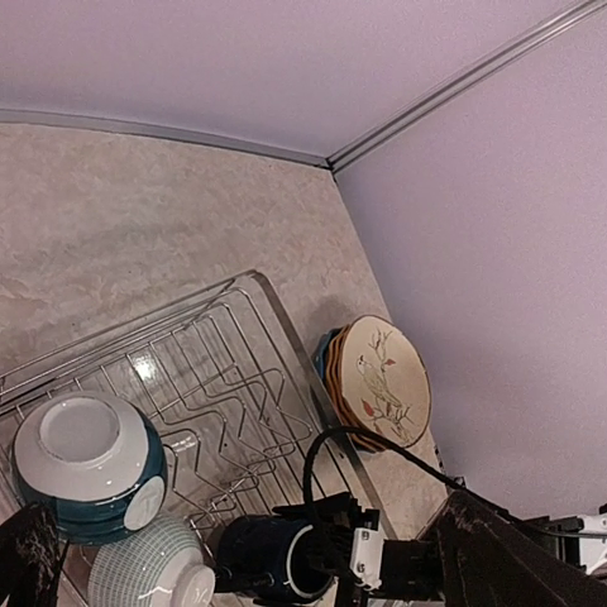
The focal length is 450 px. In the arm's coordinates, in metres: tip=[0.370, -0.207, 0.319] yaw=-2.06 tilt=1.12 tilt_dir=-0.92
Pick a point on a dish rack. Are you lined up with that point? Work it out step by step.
Dish rack: pixel (213, 366)
Going straight down, the gripper lands at: (1, 510)
Gap right in the image ≈ 0.211 m
Gap up in the image ≈ 0.180 m
Image right, in the arm's axes = (cos(yaw), sin(yaw)) = (cos(-2.06), sin(-2.06)) = (-0.470, -0.883)
Image up, in the arm's axes = (-sin(yaw), cos(yaw)) = (0.883, -0.470)
Move = gap right * image right + gap up * image up = 0.211 * (-0.470, -0.883) + 0.180 * (0.883, -0.470) = (0.060, -0.271) m
Goal = tip + move = (0.370, -0.207) + (0.060, -0.271) = (0.430, -0.478) m
Length of the move = sqrt(0.060^2 + (-0.271)^2) = 0.278 m
Lined up (within 0.02 m)? 0.278 >= 0.02, so no
